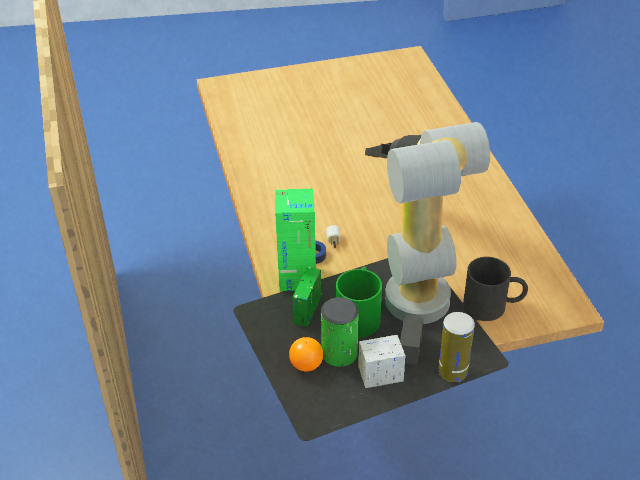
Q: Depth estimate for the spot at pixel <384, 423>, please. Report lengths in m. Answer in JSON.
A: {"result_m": 2.44}
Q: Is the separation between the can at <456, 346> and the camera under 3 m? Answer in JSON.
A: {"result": true}
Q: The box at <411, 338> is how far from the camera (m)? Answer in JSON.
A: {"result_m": 1.74}
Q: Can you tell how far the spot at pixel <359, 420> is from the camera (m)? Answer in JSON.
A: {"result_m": 1.66}
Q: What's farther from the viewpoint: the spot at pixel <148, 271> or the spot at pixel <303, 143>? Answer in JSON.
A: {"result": "spot at pixel <148, 271>"}
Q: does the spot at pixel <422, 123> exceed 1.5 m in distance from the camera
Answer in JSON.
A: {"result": true}
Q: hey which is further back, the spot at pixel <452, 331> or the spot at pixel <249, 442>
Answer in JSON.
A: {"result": "spot at pixel <249, 442>"}
